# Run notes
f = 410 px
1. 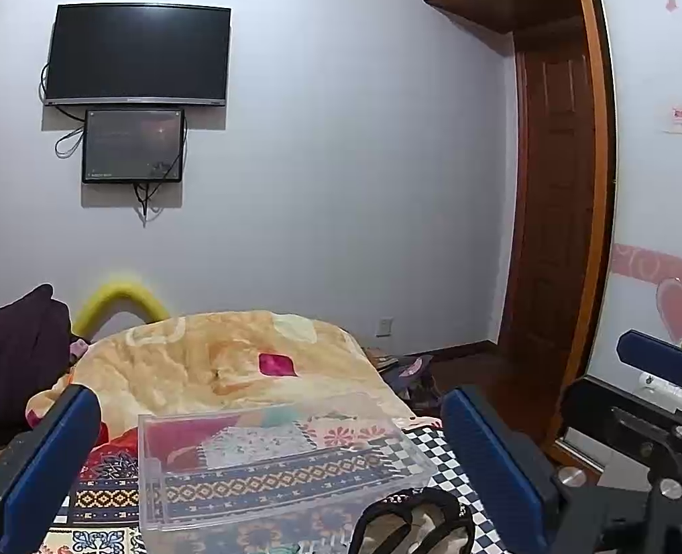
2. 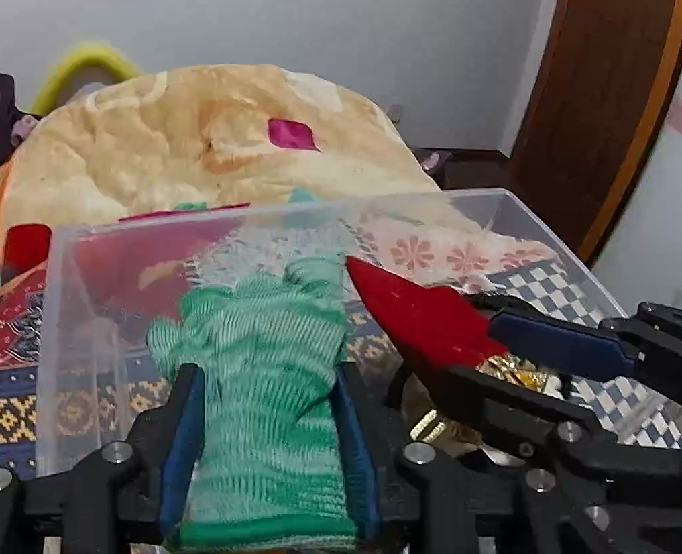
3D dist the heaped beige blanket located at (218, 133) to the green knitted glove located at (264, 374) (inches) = 23.0
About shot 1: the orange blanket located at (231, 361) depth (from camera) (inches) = 34.9
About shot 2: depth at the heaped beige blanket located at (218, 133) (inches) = 23.7
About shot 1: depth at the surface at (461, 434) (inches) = 4.2
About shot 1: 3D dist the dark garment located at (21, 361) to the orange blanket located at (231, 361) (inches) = 19.4
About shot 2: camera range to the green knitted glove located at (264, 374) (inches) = 4.0
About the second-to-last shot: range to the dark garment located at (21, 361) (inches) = 27.2
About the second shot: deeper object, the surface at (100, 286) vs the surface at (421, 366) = surface at (100, 286)
